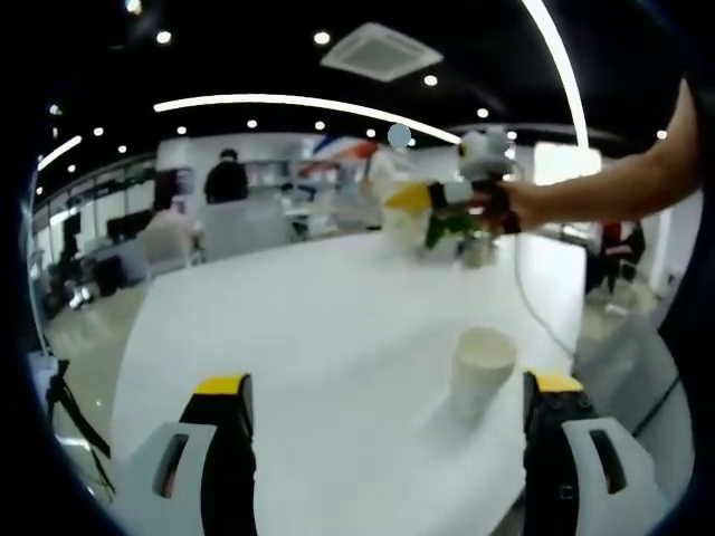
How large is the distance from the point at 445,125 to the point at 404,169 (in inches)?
164.25

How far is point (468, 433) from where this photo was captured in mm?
232

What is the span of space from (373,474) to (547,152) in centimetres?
577.6

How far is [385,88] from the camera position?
307.3cm

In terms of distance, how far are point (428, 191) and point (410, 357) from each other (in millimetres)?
269

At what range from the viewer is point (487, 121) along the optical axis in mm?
3875

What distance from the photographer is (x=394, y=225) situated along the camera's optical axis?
0.927 ft

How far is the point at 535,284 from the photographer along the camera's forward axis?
2.283 ft

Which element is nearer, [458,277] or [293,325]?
[293,325]

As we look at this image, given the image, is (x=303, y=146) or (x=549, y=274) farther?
(x=303, y=146)

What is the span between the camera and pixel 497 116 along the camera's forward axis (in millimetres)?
3560

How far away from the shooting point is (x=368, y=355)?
1.275ft

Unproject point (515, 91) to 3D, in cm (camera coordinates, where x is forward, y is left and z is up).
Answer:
(235.1, -203.6, 277.3)

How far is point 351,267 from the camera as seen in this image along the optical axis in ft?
2.704

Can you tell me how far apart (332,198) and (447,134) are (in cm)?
375.2

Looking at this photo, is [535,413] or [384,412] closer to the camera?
[535,413]

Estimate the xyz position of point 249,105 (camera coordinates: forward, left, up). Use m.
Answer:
(3.338, 2.647, 3.399)
